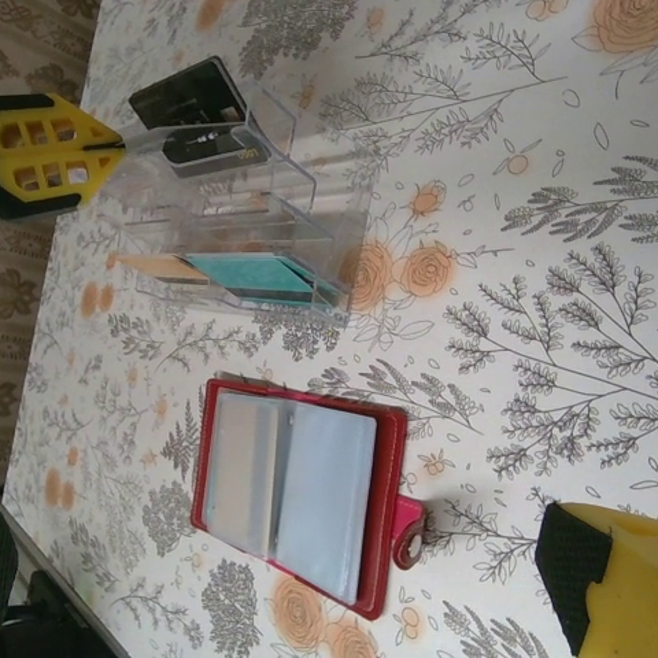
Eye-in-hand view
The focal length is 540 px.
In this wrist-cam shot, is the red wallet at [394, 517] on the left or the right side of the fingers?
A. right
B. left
A.
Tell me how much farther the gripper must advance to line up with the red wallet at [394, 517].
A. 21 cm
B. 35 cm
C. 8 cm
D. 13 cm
D.
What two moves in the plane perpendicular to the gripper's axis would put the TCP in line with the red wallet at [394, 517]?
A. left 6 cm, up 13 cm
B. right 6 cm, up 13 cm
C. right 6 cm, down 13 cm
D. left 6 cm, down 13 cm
C.
